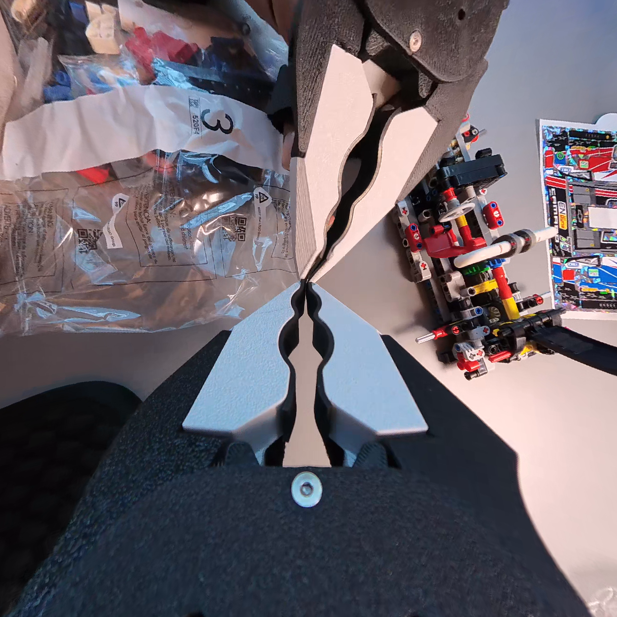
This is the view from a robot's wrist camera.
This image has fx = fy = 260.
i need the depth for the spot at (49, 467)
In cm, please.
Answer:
15.9 cm, roughly.
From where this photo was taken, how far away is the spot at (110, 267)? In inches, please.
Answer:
Depth: 6.7 in.
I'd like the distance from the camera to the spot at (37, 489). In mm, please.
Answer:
Roughly 157 mm.
